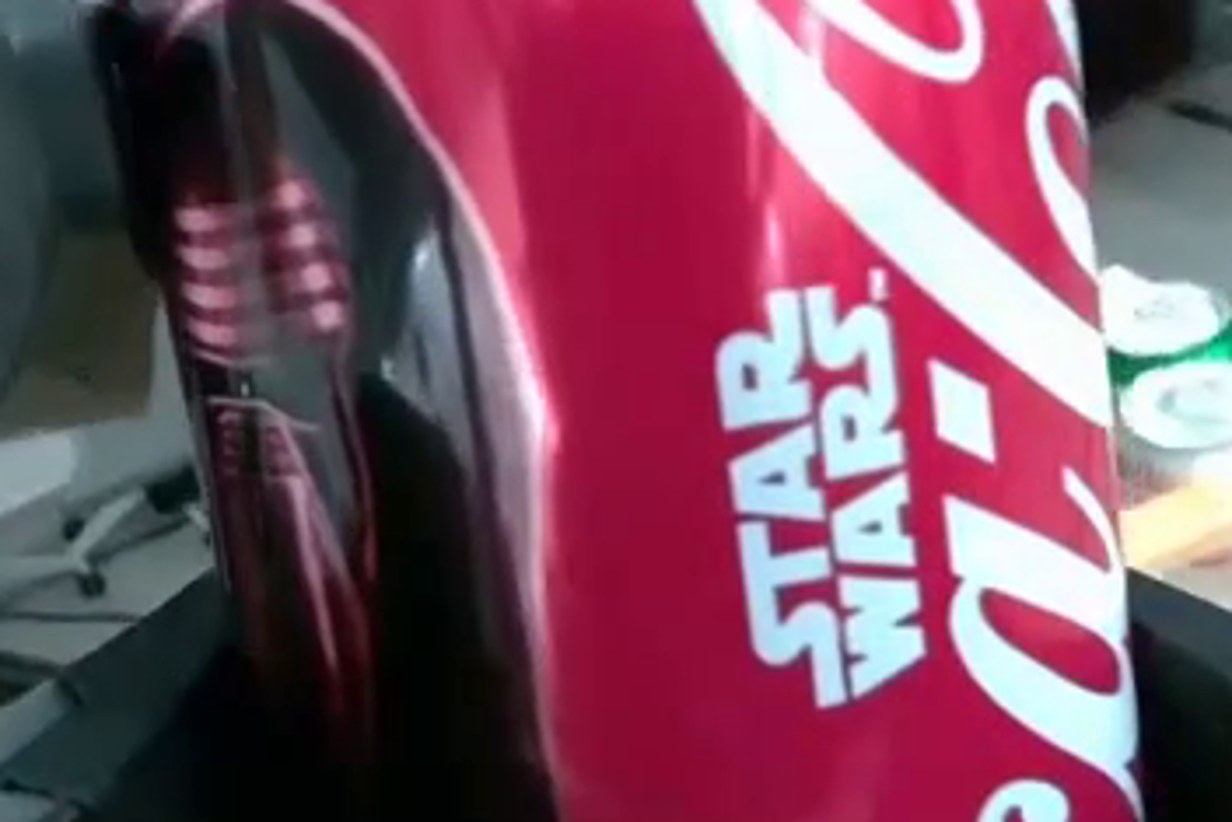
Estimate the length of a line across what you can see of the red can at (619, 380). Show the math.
Real span ≈ 5.9 cm
Edges: (198, 416), (1101, 340)
Apparent span = √((1101 - 198)² + (416 - 340)²) = 906 px
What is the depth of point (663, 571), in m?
0.062
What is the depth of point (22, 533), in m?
2.958
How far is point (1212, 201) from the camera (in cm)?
240.4
